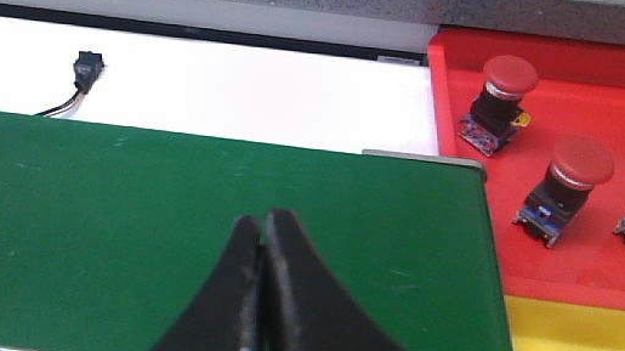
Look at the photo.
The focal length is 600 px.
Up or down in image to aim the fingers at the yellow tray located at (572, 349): down
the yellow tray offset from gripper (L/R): 19 cm to the right
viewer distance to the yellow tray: 37 cm
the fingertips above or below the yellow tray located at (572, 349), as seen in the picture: above
